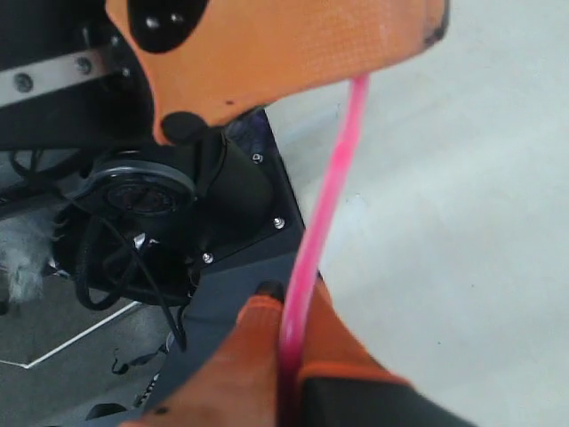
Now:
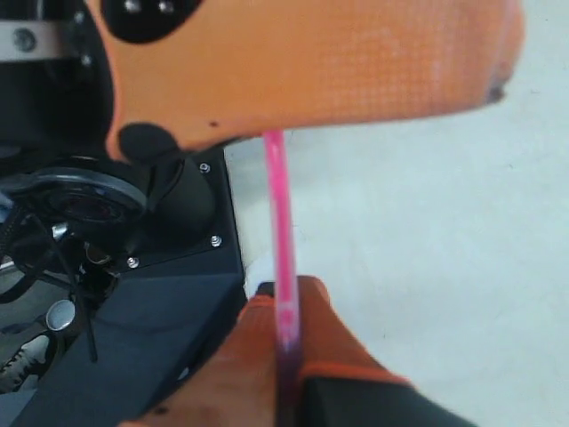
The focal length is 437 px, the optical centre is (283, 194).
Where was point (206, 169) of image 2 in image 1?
[259, 159]
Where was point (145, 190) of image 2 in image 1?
[191, 175]
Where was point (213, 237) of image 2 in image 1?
[276, 220]
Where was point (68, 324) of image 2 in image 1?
hidden
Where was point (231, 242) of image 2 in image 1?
[294, 221]
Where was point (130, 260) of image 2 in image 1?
[205, 256]
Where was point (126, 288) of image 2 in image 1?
[206, 283]
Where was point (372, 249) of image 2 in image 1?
[441, 200]
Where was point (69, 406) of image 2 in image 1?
hidden
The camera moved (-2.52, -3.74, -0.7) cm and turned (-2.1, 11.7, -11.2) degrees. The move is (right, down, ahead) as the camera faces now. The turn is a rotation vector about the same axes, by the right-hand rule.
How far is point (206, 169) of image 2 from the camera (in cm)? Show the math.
In image 1: (259, 159)
Lens distortion: small
With the camera's turn undone = (259, 159) rotated by (2.1, -11.7, 11.2) degrees = (177, 128)
Disparity in y = 128 - 169 = -41 px
Pixels from centre = 128 - 194 = -66 px
Depth = (focal length * move down - pixels from centre * move ahead) / disparity = (437 * (-3.74) - (-66) * (-0.7)) / (-41) = (-1634.38 - 46.2) / (-41) = -1680.58 / (-41) = 41.0 cm
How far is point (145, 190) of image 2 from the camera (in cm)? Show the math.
In image 1: (191, 175)
Lens distortion: small
With the camera's turn undone = (191, 175) rotated by (2.1, -11.7, 11.2) degrees = (100, 129)
Disparity in y = 129 - 190 = -61 px
Pixels from centre = 129 - 194 = -65 px
Depth = (focal length * move down - pixels from centre * move ahead) / disparity = (437 * (-3.74) - (-65) * (-0.7)) / (-61) = (-1634.38 - 45.5) / (-61) = -1679.88 / (-61) = 27.5 cm
